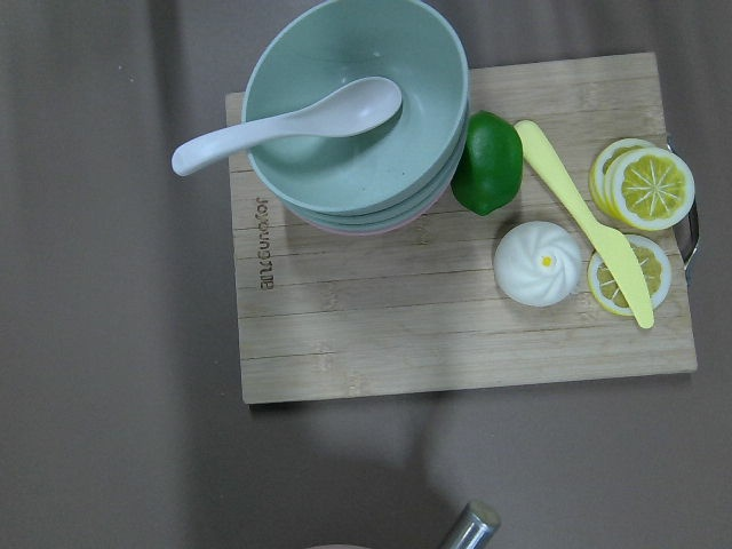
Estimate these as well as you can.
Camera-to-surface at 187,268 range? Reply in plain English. The camera sees the surface at 187,268 at a depth of 412 millimeters.
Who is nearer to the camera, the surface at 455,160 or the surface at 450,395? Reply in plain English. Between the surface at 455,160 and the surface at 450,395, the lens is nearest to the surface at 455,160.
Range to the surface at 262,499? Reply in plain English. Relative to the camera, the surface at 262,499 sits at a depth of 394 millimeters.
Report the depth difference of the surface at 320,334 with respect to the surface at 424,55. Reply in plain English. In this image, the surface at 320,334 is behind the surface at 424,55 by roughly 76 millimeters.
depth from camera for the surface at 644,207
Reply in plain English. The surface at 644,207 lies at roughly 371 millimeters from the camera.
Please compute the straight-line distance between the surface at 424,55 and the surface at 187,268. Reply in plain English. The surface at 424,55 and the surface at 187,268 sit about 236 millimeters from each other.
